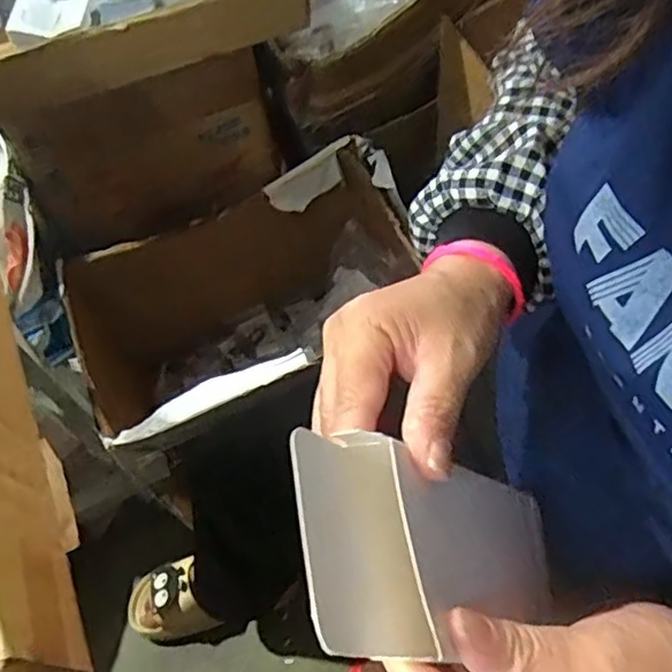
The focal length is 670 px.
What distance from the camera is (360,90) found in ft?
2.777

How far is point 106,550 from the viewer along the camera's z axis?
1.033 metres

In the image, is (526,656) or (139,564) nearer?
(526,656)

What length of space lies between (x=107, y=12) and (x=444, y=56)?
0.456m

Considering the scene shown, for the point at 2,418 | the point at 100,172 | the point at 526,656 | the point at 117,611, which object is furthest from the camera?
the point at 117,611

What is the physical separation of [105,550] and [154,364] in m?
0.298

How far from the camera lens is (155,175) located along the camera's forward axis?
823mm

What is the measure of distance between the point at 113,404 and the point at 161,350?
0.111 m

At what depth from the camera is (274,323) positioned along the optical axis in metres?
1.068

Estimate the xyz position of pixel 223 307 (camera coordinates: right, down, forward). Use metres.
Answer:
(-0.171, -0.043, 1.019)

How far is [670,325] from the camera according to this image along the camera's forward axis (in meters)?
0.235

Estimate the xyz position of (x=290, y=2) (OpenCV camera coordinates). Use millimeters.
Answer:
(-44, -323, 649)

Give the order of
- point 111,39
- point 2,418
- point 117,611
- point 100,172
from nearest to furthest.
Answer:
1. point 2,418
2. point 111,39
3. point 100,172
4. point 117,611

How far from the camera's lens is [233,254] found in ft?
3.072

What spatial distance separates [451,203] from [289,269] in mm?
700

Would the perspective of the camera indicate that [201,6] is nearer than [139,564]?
Yes

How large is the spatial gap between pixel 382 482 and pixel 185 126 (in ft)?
2.135

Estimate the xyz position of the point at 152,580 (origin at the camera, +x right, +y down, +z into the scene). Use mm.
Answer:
(-257, 342, 935)

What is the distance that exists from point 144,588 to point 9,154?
1.996ft

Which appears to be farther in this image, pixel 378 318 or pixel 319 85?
pixel 319 85

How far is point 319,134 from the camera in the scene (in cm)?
93.4

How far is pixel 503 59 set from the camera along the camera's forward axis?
0.395 m

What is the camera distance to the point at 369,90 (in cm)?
86.2
